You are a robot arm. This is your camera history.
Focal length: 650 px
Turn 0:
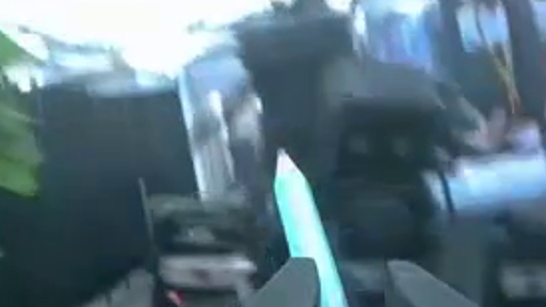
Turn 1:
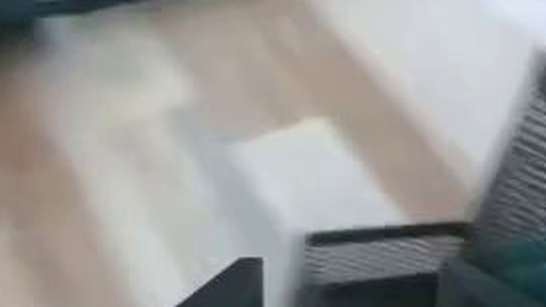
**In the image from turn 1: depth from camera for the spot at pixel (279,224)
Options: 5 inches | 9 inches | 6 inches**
9 inches

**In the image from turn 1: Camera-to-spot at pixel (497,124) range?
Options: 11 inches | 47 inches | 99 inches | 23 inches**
11 inches

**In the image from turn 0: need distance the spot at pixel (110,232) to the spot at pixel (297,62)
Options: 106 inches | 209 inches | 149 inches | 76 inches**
149 inches

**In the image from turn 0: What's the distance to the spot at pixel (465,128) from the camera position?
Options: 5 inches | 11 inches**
11 inches

